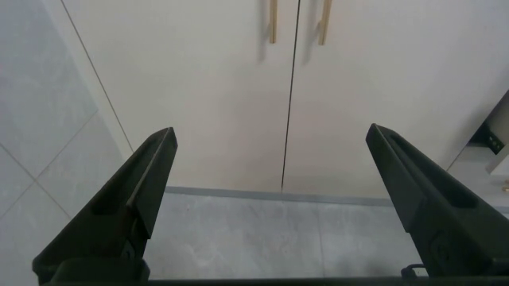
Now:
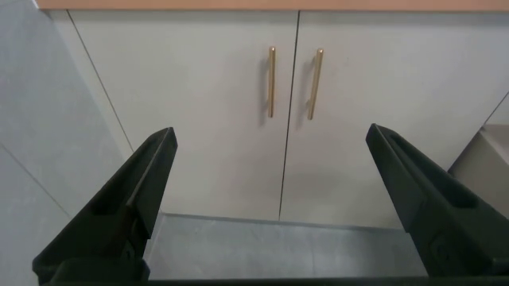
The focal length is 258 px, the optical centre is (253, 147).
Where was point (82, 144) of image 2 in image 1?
[43, 82]
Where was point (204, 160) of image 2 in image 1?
[194, 113]
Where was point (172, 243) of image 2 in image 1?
[161, 221]
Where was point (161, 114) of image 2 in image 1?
[140, 48]
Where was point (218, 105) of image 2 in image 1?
[208, 33]
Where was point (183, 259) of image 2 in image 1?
[173, 238]
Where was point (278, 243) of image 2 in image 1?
[281, 221]
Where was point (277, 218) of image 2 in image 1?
[280, 190]
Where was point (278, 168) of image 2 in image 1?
[281, 123]
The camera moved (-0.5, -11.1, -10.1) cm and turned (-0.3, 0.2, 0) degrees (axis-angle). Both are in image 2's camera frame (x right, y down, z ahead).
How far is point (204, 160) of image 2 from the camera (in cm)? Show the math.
Same point in image 1: (194, 113)
Lens distortion: small
With the camera's turn undone = (194, 113) rotated by (0.3, -0.2, 0) degrees = (193, 112)
Disparity in y = 112 - 160 = -48 px
Pixels from centre = 112 - 147 = -35 px
Depth = (focal length × move down - pixels from centre × move ahead) / disparity = (258 × (-11.1) - (-35) × (-10.1)) / (-48) = (-2863.8 - 353.5) / (-48) = -3217.3 / (-48) = 67.0 cm
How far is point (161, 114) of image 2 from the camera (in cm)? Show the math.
Same point in image 1: (140, 48)
Lens distortion: small
With the camera's turn undone = (140, 48) rotated by (0.3, -0.2, 0) degrees = (139, 46)
Disparity in y = 46 - 114 = -68 px
Pixels from centre = 46 - 147 = -101 px
Depth = (focal length × move down - pixels from centre × move ahead) / disparity = (258 × (-11.1) - (-101) × (-10.1)) / (-68) = (-2863.8 - 1020.1) / (-68) = -3883.9 / (-68) = 57.1 cm
